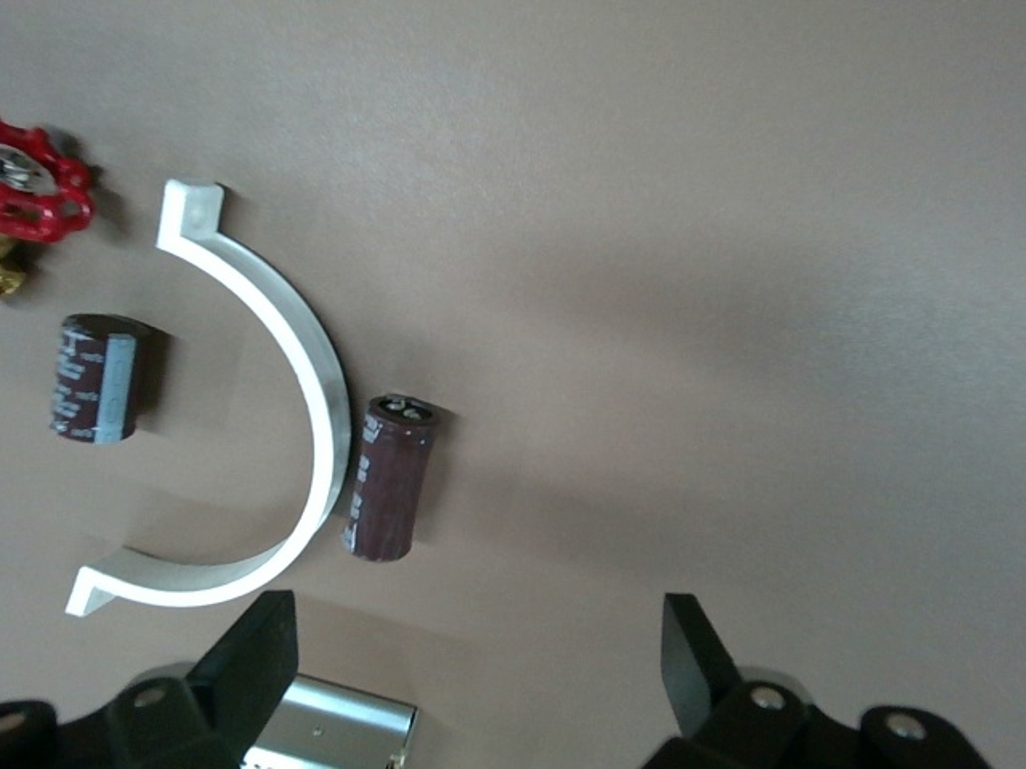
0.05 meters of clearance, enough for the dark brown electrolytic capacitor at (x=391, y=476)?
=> yes
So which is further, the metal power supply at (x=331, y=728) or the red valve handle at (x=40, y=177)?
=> the metal power supply
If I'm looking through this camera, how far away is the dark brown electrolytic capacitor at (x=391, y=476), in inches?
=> 9.4 inches
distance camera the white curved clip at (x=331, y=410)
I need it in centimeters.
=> 24.4 centimeters
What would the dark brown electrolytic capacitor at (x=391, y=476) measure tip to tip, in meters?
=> 0.067 meters
